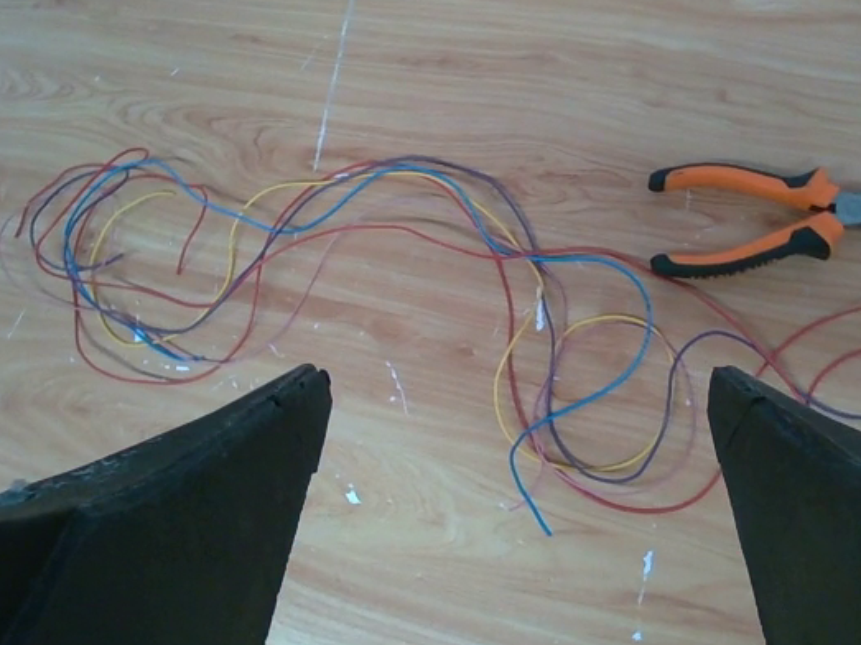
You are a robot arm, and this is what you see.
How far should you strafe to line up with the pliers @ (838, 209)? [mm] 169 to the right
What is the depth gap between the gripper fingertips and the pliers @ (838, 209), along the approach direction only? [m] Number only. 0.163
